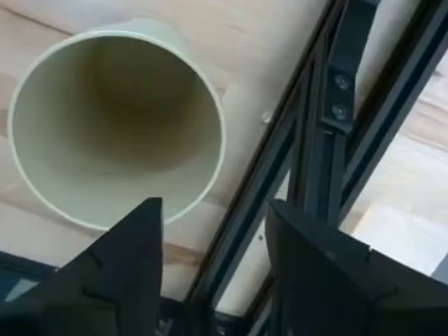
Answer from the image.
how much further forward from the jaw tips to the beige cup located at (120, 129)
A. 0.087 m B. 0.128 m
Answer:
B.
By how much, and which way, is the beige cup located at (120, 129) off to the side of the gripper?
A. right 0.049 m B. left 0.049 m
Answer:
B.
